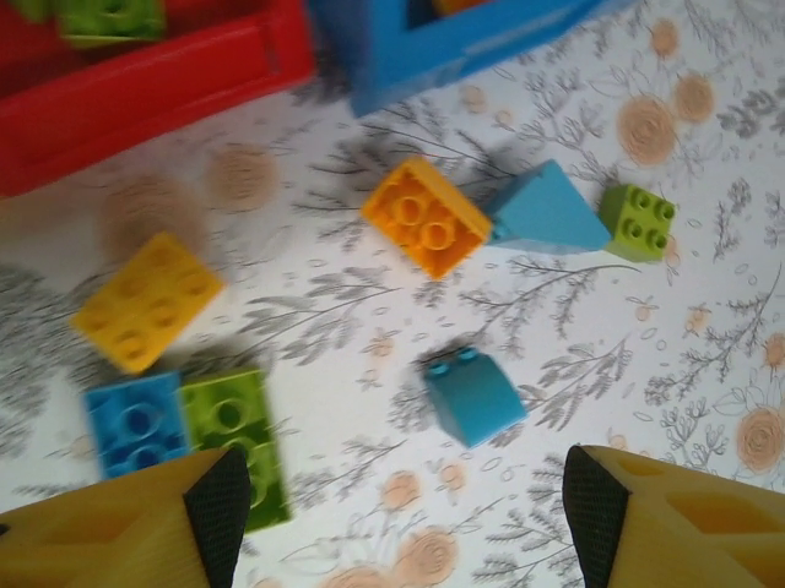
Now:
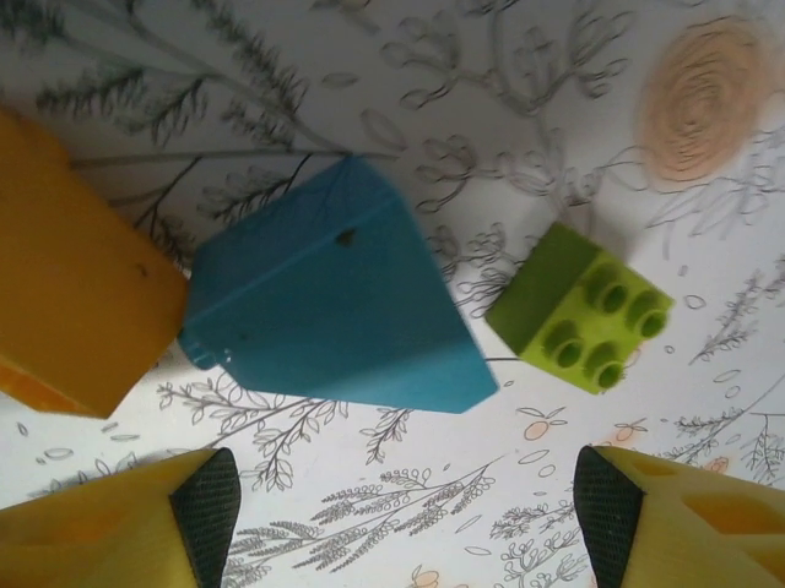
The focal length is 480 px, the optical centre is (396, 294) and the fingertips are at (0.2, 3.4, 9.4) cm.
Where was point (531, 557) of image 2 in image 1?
[682, 426]
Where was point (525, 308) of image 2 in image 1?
[609, 213]
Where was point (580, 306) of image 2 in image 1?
[631, 209]
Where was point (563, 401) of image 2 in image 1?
[650, 291]
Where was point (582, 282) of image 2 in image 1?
[627, 199]
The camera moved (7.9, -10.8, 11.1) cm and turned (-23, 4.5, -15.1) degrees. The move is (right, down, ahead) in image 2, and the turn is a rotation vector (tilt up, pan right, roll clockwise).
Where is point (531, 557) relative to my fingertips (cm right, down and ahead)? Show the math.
Match in image 1: (682, 426)
Lens distortion: small
With the camera's turn undone = (682, 426) rotated by (23, -4.5, 15.1) degrees = (604, 289)
Shift in y = 289 − 557 = -268 px
Pixels from centre = 289 − 294 = -5 px
Depth = (focal length × move down − pixels from centre × move ahead) / shift = (480 × (-10.8) − (-5) × 11.1) / (-268) = (-5184 − (-55.5)) / (-268) = -5128.5 / (-268) = 19.1 cm
Right of the camera = (x − centre x) × depth / focal length = (531 − 396) × 19.1 / 480 = 5.4 cm
Down from the camera = (y − centre y) × depth / focal length = (557 − 294) × 19.1 / 480 = 10.5 cm
From the fingertips = (right, down, depth) − fingertips = (5.4, 10.5, 19.1) − (0.2, 3.4, 9.4) = (5.2, 7.1, 9.7) cm
Between the fingers? no
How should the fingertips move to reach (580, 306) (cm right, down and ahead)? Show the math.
Match in image 1: (631, 209)
Lens distortion: small
With the camera's turn undone = (631, 209) rotated by (23, -4.5, 15.1) degrees = (656, 65)
Shift in y = 65 − 306 = -241 px
Pixels from centre = 65 − 294 = -229 px
Depth = (focal length × move down − pixels from centre × move ahead) / shift = (480 × (-10.8) − (-229) × 11.1) / (-241) = (-5184 − (-2541.9)) / (-241) = -2642.1 / (-241) = 11.0 cm
Right of the camera = (x − centre x) × depth / focal length = (580 − 396) × 11.0 / 480 = 4.2 cm
Down from the camera = (y − centre y) × depth / focal length = (306 − 294) × 11.0 / 480 = 0.3 cm
From the fingertips = (right, down, depth) − fingertips = (4.2, 0.3, 11.0) − (0.2, 3.4, 9.4) = (4.0, -3.1, 1.6) cm
Between the fingers? no
